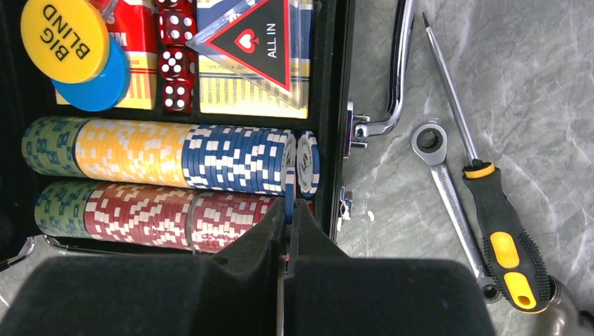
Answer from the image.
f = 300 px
Q: how far away is the ratchet wrench at pixel <445, 182> from the red triangular token at pixel <256, 38>
[inches] A rough figure will do.
A: 6
Q: Could you check which is nearer to the camera, the red triangular token at pixel <256, 38> or the spot at pixel <253, 242>?
A: spot at pixel <253, 242>
Q: What's the depth of the ratchet wrench at pixel <445, 182> in this frame? [inches] A rough figure will do.
A: 8
Q: The blue-yellow card box at pixel <245, 94> is how far from the camera? [inches] A rough figure will do.
A: 7
Q: What is the distance between the spot at pixel <253, 242> and the spot at pixel <478, 33>, measured point to point? [inches] A rough figure will do.
A: 7
Q: How far does the spot at pixel <252, 145> sit from the spot at pixel <521, 45>? [inches] A rough figure will do.
A: 7
